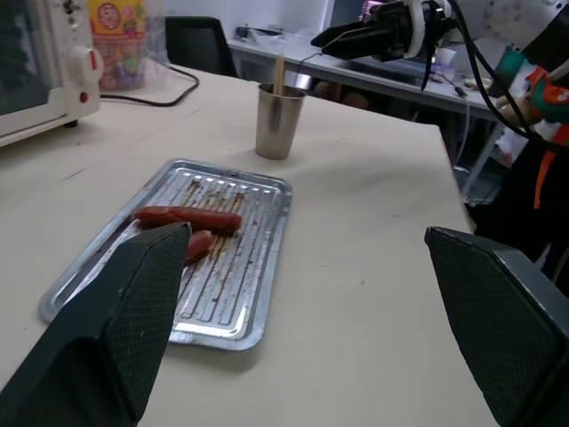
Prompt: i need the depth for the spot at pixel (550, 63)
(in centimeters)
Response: 38.3 cm

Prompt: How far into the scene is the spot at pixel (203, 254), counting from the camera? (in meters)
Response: 0.287 m

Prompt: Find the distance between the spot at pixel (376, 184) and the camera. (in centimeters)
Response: 45.9 cm

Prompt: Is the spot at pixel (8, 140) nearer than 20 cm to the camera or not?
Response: No

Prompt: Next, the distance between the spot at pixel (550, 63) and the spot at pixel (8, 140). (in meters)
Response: 0.592 m

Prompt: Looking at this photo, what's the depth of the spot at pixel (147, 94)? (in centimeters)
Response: 62.0 cm

